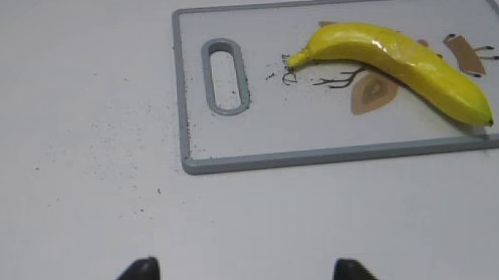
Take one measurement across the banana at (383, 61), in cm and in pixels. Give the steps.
Actual size: about 16.2 cm
Opposite edges: (311, 38), (483, 93)
Size in pixels = sqrt((483 - 311)^2 + (93 - 38)^2) = 181 px
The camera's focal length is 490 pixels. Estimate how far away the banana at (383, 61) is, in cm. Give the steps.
Depth = focal length * actual size / size in pixels = 490 * 16.2 / 181 = 43.9 cm
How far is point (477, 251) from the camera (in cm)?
36.5
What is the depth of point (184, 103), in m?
0.465
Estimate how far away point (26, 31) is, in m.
0.545
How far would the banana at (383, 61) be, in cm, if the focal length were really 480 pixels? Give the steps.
Depth = focal length * actual size / size in pixels = 480 * 16.2 / 181 = 43.0 cm
